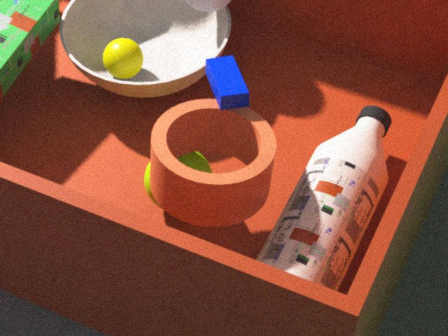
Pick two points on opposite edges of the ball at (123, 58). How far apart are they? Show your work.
Physical size ≈ 3.9 cm
Endpoints: (103, 58), (143, 58)
Size in pixels = 143 − 103 = 40 px
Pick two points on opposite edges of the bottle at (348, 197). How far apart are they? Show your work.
Physical size ≈ 6.8 cm
Endpoints: (301, 176), (375, 210)
Size in pixels = √((375 − 301)² + (210 − 176)²) = 81 px
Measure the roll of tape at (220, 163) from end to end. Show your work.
Physical size ≈ 9.6 cm
Endpoints: (151, 153), (272, 172)
Size in pixels = √((272 − 151)² + (172 − 153)²) = 122 px
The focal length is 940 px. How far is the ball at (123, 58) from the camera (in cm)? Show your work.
Depth = focal length × physical size ÷ size in pixels = 940 × 3.9 ÷ 40 = 91.7 cm
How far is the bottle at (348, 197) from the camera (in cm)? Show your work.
Depth = focal length × physical size ÷ size in pixels = 940 × 6.8 ÷ 81 = 78.9 cm
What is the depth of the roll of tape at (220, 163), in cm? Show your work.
Depth = focal length × physical size ÷ size in pixels = 940 × 9.6 ÷ 122 = 74.0 cm
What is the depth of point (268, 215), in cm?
83.5
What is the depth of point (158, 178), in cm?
74.1
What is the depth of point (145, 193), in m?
0.853
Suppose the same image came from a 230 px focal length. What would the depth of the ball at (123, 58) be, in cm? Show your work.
Depth = focal length × physical size ÷ size in pixels = 230 × 3.9 ÷ 40 = 22.4 cm
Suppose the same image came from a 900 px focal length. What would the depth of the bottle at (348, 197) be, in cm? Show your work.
Depth = focal length × physical size ÷ size in pixels = 900 × 6.8 ÷ 81 = 75.6 cm
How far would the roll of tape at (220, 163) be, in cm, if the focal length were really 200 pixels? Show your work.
Depth = focal length × physical size ÷ size in pixels = 200 × 9.6 ÷ 122 = 15.7 cm
